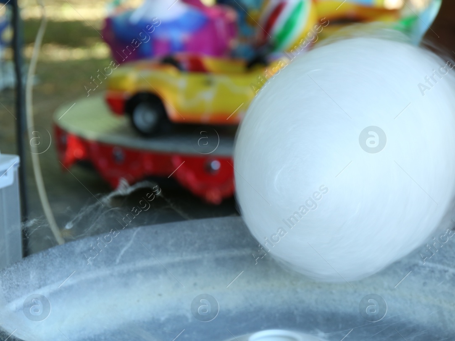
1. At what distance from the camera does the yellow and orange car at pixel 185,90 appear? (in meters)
approx. 4.89 m
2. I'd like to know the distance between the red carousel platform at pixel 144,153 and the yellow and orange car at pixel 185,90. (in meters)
approx. 0.37 m
